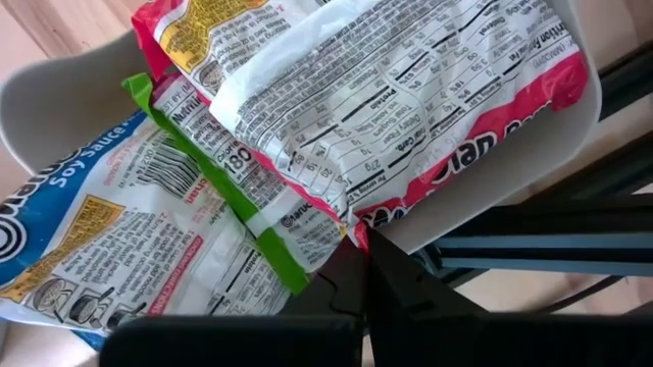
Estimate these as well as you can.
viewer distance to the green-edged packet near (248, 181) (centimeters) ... 12
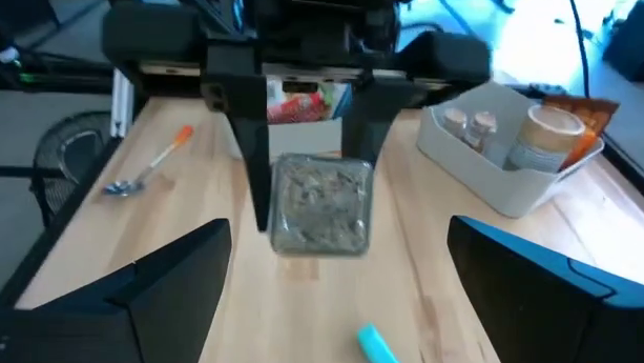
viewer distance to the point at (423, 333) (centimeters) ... 31
